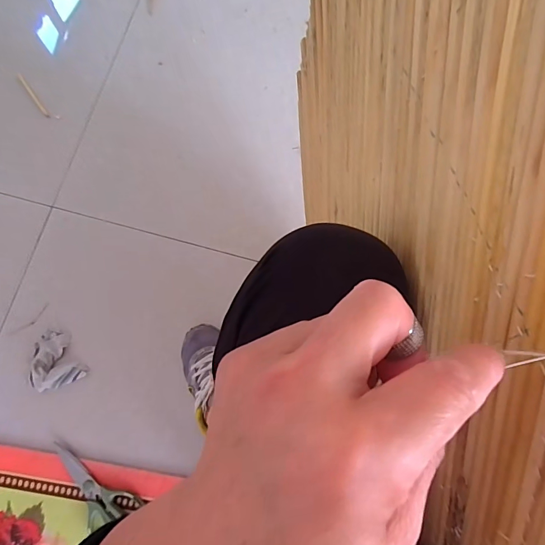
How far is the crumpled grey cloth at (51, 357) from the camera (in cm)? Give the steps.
Edges: (55, 330), (55, 389)
True span: about 11.0 cm
Span in pixels = 389 - 330 = 59 px
Focal length: about 370 px
Depth = focal length * true span / span in pixels = 370 * 11.0 / 59 = 69.0 cm
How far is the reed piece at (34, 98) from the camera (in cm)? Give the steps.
Edges: (17, 75), (49, 118)
True span: about 11.6 cm
Span in pixels = sqrt((49 - 17)^2 + (118 - 75)^2) = 54 px
Depth = focal length * true span / span in pixels = 370 * 11.6 / 54 = 79.5 cm
